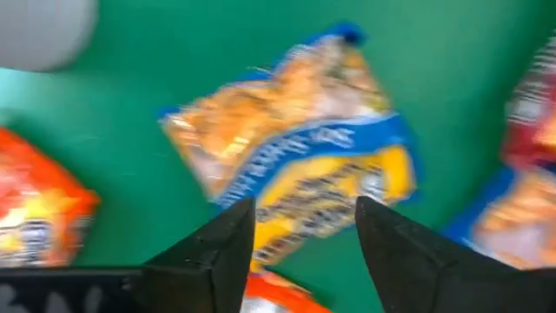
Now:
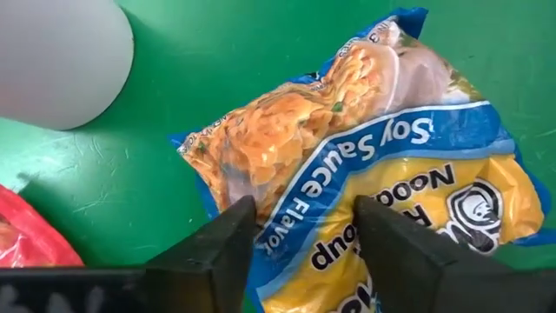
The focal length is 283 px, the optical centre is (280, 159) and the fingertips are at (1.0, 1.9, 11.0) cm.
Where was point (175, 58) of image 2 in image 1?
[137, 11]
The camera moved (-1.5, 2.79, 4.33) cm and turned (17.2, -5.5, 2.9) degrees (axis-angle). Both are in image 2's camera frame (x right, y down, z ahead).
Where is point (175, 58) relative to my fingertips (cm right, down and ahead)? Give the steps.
Same point in image 1: (137, 11)
Lens distortion: small
Corrected for the turn = (137, 11) rotated by (-17.2, 5.5, -2.9) degrees = (177, 116)
Shift in y = 116 − 58 = 58 px
Pixels from centre = 116 − 159 = -43 px
Depth = (focal length × move down − pixels from centre × move ahead) ÷ shift = (283 × 2.79 − (-43) × 4.33) ÷ 58 = (789.57 − (-186.19)) ÷ 58 = 975.76 ÷ 58 = 16.8 cm
Right of the camera = (x − centre x) × depth ÷ focal length = (175 − 280) × 16.8 ÷ 283 = -6.2 cm
Down from the camera = (y − centre y) × depth ÷ focal length = (58 − 159) × 16.8 ÷ 283 = -6.0 cm
Offset = (right, down, depth) − fingertips = (-6.2, -6.0, 16.8) − (1.0, 1.9, 11.0) = (-7.2, -7.9, 5.8) cm
Between the fingers? no
